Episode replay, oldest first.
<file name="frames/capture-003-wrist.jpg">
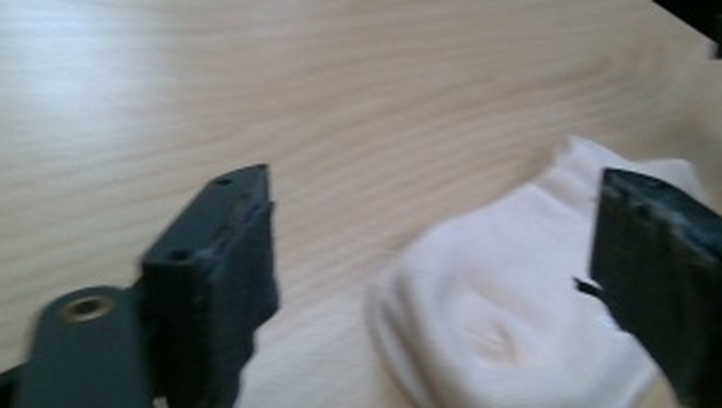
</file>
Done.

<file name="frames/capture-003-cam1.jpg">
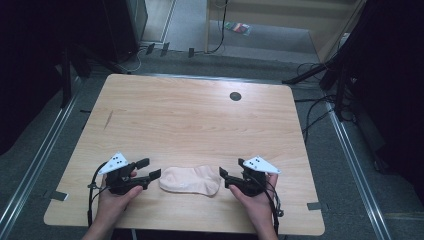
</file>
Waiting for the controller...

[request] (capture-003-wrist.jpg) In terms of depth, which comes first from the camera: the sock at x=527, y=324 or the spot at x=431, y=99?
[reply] the sock at x=527, y=324
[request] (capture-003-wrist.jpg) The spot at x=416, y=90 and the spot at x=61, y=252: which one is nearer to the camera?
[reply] the spot at x=61, y=252
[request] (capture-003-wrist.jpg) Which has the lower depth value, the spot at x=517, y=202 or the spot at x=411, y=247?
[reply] the spot at x=411, y=247
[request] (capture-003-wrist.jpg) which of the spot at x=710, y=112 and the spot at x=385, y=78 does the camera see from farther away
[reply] the spot at x=710, y=112
